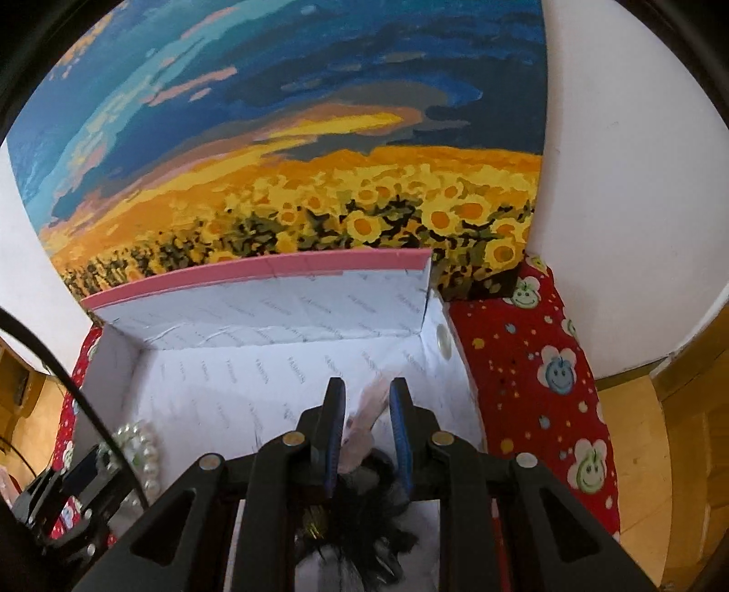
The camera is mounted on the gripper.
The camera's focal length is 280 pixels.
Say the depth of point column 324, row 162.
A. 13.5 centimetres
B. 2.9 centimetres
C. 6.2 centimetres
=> A
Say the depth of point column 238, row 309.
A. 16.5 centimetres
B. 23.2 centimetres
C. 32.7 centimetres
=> A
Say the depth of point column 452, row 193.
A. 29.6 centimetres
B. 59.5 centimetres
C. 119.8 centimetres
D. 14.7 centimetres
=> D
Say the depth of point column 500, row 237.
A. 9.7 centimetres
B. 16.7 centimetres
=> B
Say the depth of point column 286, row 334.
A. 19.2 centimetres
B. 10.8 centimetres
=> A
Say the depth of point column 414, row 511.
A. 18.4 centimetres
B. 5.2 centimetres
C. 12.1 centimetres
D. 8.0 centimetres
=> C
